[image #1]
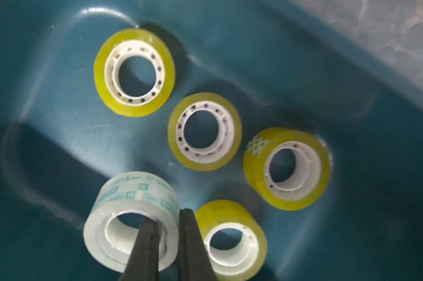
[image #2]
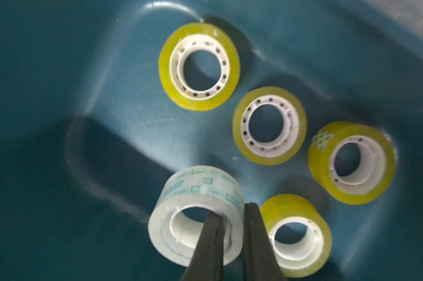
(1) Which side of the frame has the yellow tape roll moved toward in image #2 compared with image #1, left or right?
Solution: right
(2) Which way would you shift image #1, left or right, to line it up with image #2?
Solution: right
